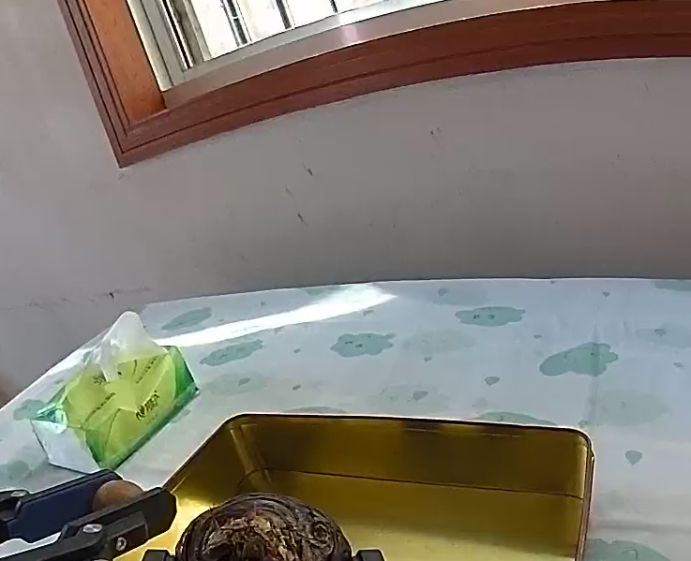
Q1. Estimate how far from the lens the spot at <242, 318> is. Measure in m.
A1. Roughly 0.687 m.

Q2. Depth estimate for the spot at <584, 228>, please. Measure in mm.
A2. Roughly 657 mm.

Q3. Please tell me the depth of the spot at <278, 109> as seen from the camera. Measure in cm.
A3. Roughly 78.4 cm.

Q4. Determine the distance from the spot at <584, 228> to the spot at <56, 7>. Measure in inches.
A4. Roughly 36.9 in.

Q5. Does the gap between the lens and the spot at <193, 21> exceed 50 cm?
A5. Yes.

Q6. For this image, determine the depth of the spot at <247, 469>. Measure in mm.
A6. Roughly 385 mm.

